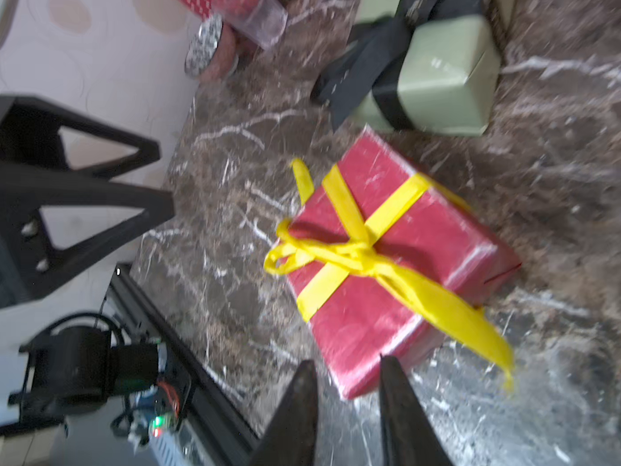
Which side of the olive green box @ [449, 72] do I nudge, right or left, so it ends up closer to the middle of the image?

right

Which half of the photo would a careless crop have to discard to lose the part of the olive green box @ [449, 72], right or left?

right

